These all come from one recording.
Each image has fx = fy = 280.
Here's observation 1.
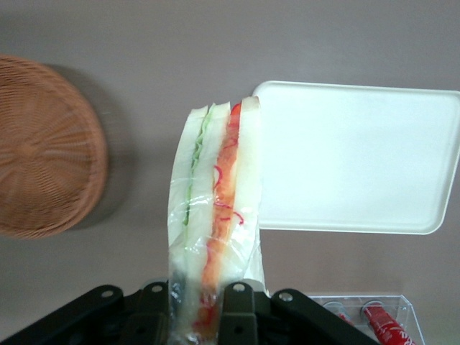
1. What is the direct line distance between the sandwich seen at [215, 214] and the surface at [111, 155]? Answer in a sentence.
The distance of the sandwich seen at [215, 214] from the surface at [111, 155] is about 41.5 cm.
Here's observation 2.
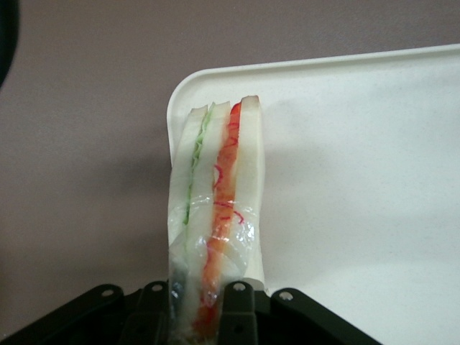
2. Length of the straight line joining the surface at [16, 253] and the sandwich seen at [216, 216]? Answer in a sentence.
The actual distance between the surface at [16, 253] and the sandwich seen at [216, 216] is close to 24.7 cm.
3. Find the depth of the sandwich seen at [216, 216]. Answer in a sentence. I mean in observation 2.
From where the picture was taken, the sandwich seen at [216, 216] is about 13.2 cm away.
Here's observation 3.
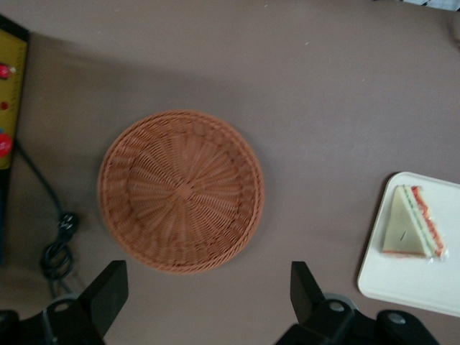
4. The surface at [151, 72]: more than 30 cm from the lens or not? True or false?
true
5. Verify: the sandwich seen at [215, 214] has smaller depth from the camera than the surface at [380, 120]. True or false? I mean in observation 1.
true
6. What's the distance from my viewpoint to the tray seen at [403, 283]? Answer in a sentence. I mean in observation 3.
The tray seen at [403, 283] is at a depth of 57.3 cm.
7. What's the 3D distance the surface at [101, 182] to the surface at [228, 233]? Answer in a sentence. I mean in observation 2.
Measured in 3D, the distance from the surface at [101, 182] to the surface at [228, 233] is 15.8 cm.
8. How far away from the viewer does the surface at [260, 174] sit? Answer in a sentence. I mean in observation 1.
Along the camera's viewing axis, the surface at [260, 174] is 15.6 cm out.
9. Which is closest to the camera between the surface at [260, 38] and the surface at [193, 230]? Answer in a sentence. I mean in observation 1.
For the surface at [260, 38] versus the surface at [193, 230], closer to the camera is the surface at [193, 230].
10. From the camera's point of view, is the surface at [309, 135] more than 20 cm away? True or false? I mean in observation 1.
true
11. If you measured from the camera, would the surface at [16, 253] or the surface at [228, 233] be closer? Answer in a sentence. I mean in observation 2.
Of the surface at [16, 253] and the surface at [228, 233], nearest the camera position is the surface at [228, 233].
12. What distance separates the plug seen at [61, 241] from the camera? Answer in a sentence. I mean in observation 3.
From the lens, the plug seen at [61, 241] is about 54.1 cm away.
